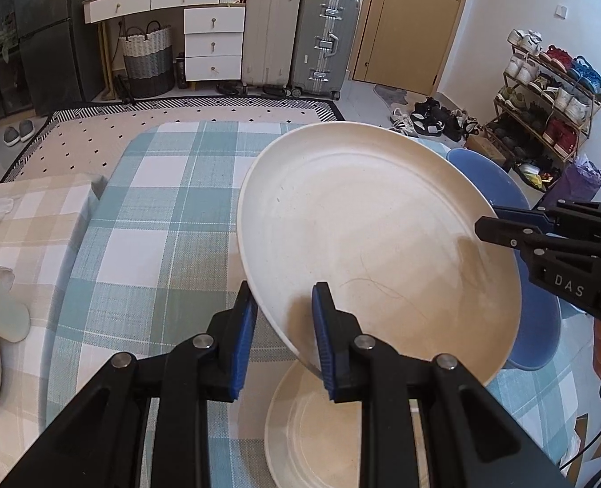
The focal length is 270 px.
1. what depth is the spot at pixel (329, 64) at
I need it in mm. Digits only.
1704
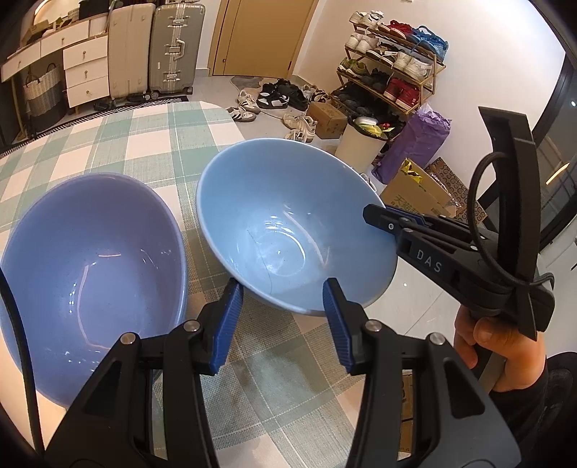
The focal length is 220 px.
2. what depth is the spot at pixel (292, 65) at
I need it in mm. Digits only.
2553
